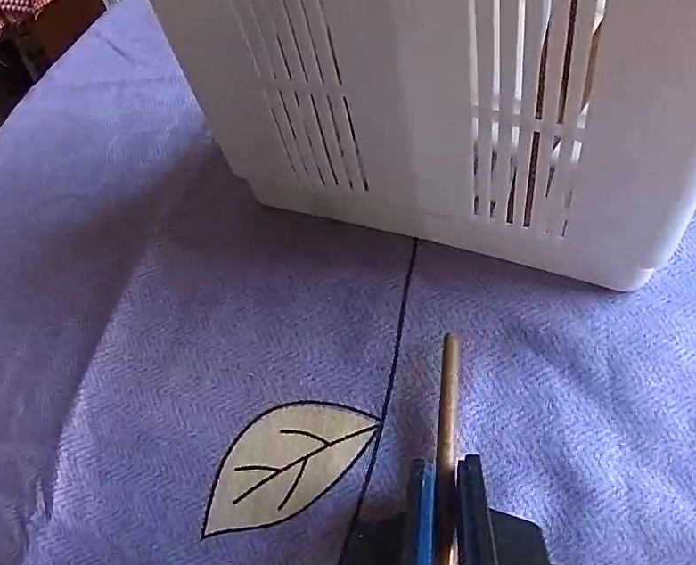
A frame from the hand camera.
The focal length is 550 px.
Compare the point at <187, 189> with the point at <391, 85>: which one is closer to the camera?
The point at <391, 85>
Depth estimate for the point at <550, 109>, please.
100 mm
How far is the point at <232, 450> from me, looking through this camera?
143 mm
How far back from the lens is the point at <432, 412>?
137 mm
